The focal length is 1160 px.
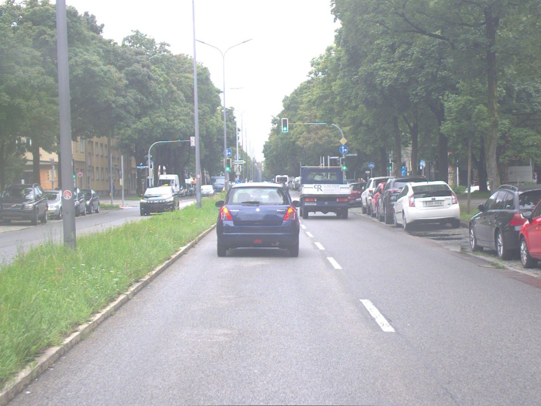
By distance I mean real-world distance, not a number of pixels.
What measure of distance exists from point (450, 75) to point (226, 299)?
2988cm

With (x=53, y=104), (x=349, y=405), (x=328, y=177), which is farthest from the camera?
(x=53, y=104)

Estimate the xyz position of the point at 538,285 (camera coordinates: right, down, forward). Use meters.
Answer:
(3.96, 1.21, 17.09)

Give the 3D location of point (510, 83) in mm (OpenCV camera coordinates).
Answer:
(8571, -4266, 41434)

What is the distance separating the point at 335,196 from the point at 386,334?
3645 cm

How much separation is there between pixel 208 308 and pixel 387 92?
3277cm

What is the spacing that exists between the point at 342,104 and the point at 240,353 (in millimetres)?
60670

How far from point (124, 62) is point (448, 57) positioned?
34987 mm

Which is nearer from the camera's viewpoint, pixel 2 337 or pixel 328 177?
pixel 2 337

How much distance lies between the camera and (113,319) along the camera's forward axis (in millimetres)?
12470

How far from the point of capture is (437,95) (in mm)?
47280

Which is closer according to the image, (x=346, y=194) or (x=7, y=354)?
(x=7, y=354)

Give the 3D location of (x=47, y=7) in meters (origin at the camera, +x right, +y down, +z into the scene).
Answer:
(-12.22, -10.66, 63.63)

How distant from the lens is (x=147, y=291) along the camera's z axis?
50.8ft

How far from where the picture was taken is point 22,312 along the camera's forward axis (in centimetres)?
917

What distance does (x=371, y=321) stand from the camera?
12604 millimetres

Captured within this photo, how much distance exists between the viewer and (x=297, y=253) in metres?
24.3

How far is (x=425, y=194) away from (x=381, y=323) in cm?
2358

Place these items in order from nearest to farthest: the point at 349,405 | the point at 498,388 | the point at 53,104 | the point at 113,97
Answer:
the point at 349,405 < the point at 498,388 < the point at 53,104 < the point at 113,97

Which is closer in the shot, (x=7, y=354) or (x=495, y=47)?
(x=7, y=354)

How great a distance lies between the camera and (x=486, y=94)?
41.6m

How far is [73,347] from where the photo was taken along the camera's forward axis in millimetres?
9996

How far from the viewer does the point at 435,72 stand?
143 ft
